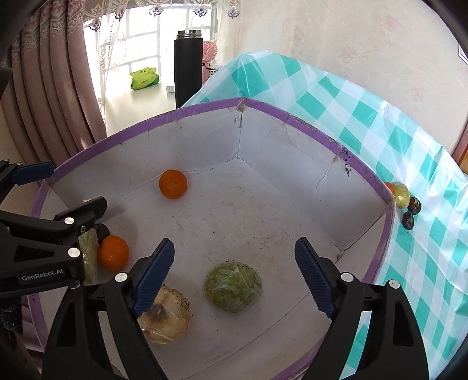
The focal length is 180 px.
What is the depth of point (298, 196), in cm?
25.1
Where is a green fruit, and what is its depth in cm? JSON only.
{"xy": [233, 285], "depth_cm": 15.4}
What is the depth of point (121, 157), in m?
0.191
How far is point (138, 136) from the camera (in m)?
0.193
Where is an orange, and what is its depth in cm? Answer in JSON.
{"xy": [173, 182], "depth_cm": 23.8}
